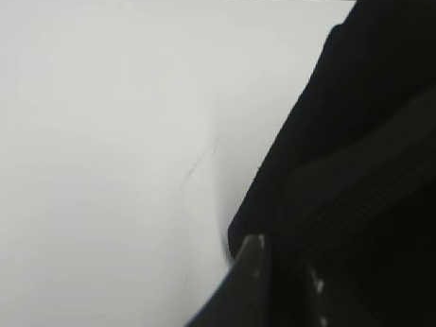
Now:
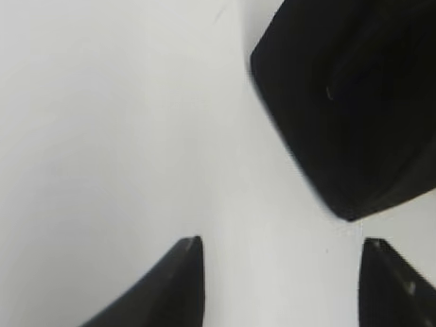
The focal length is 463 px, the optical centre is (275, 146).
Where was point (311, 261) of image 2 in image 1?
out of view
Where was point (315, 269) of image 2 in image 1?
out of view
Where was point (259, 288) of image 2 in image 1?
out of view
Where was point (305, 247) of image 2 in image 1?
out of view
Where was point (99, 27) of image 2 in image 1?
out of view
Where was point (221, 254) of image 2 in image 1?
out of view
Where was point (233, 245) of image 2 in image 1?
out of view
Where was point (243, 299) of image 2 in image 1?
out of view
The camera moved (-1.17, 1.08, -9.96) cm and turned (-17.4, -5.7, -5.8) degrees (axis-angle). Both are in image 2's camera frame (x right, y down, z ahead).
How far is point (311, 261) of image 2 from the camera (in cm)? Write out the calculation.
Same point in image 1: out of view, so can't triangulate
Depth by eye ≈ 31.6 cm
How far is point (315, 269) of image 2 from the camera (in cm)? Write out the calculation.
Same point in image 1: out of view, so can't triangulate
Depth by eye ≈ 31.4 cm
